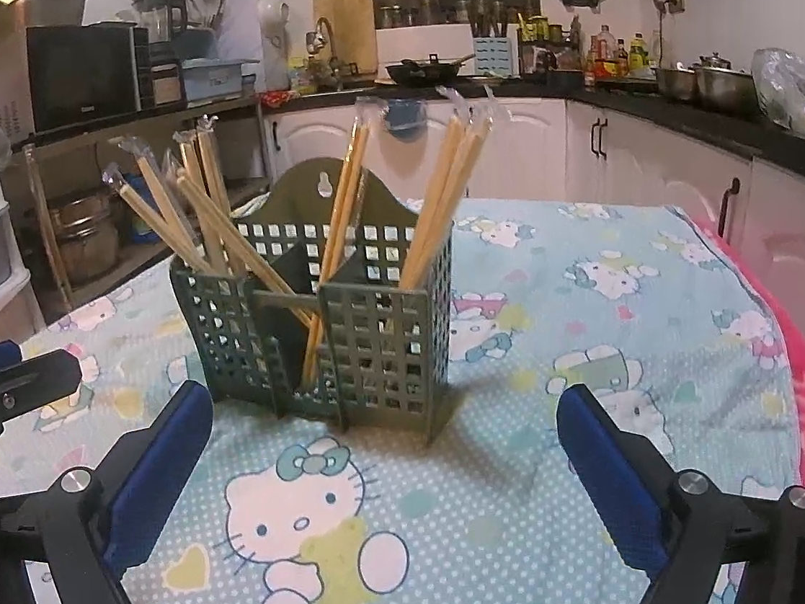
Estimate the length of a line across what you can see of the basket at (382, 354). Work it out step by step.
Physical size ≈ 17.7 cm
Edges: (310, 160), (310, 416)
Size in pixels = 416 - 160 = 256 px
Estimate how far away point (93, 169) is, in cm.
127.1
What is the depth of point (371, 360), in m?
0.256
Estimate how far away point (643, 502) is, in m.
0.063
